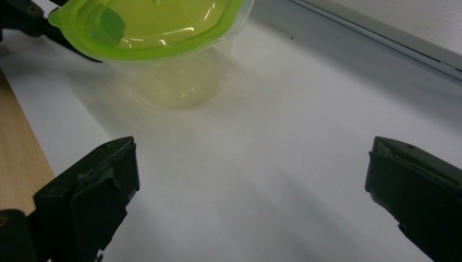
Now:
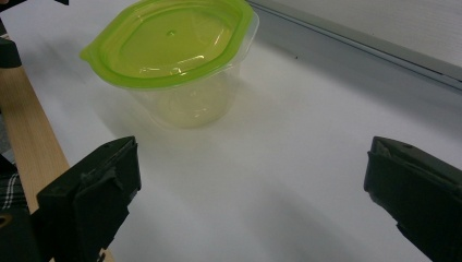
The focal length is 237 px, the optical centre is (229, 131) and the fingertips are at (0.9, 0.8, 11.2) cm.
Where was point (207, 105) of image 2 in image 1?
[195, 85]
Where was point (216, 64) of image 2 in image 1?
[207, 37]
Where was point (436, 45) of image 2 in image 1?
[435, 30]
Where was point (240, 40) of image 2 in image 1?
[235, 13]
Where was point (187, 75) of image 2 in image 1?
[174, 48]
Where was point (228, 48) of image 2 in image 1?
[221, 21]
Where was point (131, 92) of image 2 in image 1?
[110, 64]
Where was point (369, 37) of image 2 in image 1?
[370, 20]
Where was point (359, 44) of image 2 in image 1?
[356, 26]
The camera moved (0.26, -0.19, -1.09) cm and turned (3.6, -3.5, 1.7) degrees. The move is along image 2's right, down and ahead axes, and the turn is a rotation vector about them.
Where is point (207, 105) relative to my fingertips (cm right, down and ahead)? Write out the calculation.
Match in image 1: (195, 85)
Lens distortion: small
Without the rotation = (195, 85) rotated by (-3.6, 3.5, -1.7) degrees = (209, 101)
Disparity in y = 101 - 105 = -4 px, too small to triangulate
Depth ≈ 19.6 cm
Right of the camera = (x - centre x) × depth / focal length = (207 - 229) × 19.6 / 237 = -1.8 cm
Down from the camera = (y - centre y) × depth / focal length = (105 - 131) × 19.6 / 237 = -2.2 cm
Offset = (right, down, depth) - fingertips = (-1.8, -2.2, 19.6) - (0.9, 0.8, 11.2) = (-2.7, -3.0, 8.4) cm
Would the fingertips close on that exact spot? no
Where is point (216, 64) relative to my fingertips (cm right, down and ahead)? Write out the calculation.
Match in image 1: (207, 37)
Lens distortion: small
Without the rotation = (207, 37) rotated by (-3.6, 3.5, -1.7) degrees = (219, 55)
Disparity in y = 55 - 64 = -9 px, too small to triangulate
Depth ≈ 12.8 cm
Right of the camera = (x - centre x) × depth / focal length = (216 - 229) × 12.8 / 237 = -0.7 cm
Down from the camera = (y - centre y) × depth / focal length = (64 - 131) × 12.8 / 237 = -3.6 cm
Offset = (right, down, depth) - fingertips = (-0.7, -3.6, 12.8) - (0.9, 0.8, 11.2) = (-1.6, -4.4, 1.6) cm
Would the fingertips close on that exact spot? no
